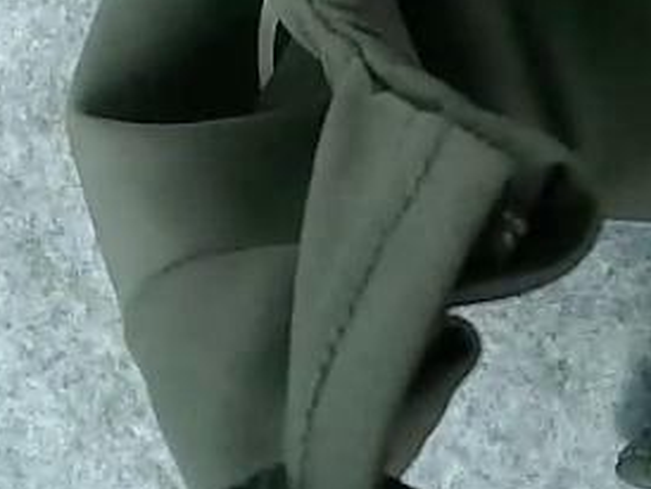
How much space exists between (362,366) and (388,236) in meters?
0.015

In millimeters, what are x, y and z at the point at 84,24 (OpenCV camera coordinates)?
(-55, -50, 253)

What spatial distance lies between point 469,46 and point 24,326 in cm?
13.7

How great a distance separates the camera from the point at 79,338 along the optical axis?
263 millimetres

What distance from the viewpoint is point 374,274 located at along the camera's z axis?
117 millimetres

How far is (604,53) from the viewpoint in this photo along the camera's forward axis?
19.6cm

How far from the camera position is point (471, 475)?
9.33 inches

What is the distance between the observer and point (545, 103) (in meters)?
0.195

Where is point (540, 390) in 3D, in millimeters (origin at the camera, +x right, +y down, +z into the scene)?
(47, 32, 230)

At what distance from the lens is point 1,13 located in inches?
10.19

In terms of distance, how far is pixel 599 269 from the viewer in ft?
0.734

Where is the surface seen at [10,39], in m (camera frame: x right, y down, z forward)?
(-0.073, -0.048, 0.259)

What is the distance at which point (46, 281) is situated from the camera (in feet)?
0.865

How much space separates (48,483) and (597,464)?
13.6cm

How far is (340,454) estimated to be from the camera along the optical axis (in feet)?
0.382
